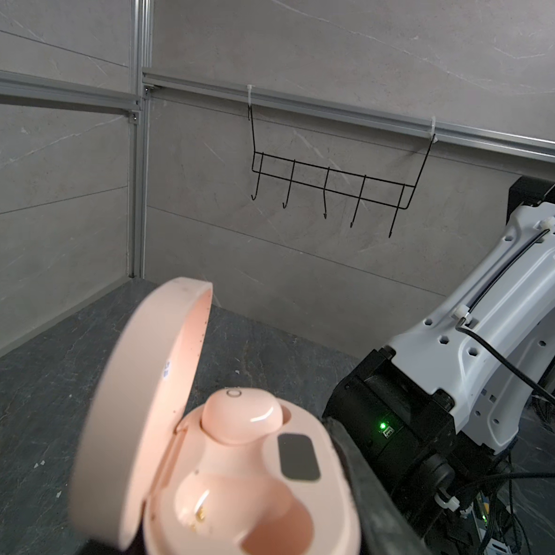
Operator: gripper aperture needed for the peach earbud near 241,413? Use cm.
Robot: ~1.4 cm.
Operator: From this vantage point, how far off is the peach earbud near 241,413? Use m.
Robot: ~0.080 m.
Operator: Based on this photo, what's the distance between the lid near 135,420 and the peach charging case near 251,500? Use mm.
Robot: ~29 mm.
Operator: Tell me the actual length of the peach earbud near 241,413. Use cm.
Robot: ~2.1 cm.
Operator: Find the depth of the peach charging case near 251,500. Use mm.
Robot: ~64 mm.
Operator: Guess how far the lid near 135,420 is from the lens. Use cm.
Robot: ~5.6 cm.
